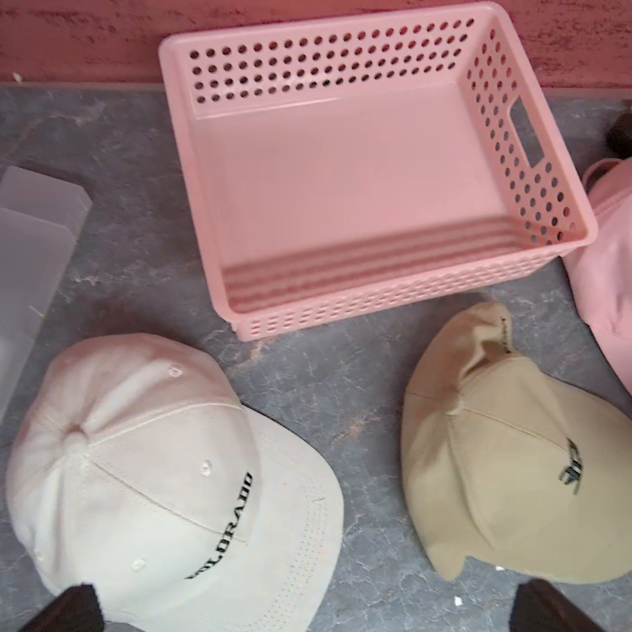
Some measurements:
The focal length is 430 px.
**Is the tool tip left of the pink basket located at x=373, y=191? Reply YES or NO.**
YES.

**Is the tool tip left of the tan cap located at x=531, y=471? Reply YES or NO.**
YES.

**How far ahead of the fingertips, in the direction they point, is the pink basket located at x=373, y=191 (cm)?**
41.6

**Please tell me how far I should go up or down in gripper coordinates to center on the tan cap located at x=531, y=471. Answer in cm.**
down: 12.2

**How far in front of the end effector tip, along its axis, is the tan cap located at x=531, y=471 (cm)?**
18.2

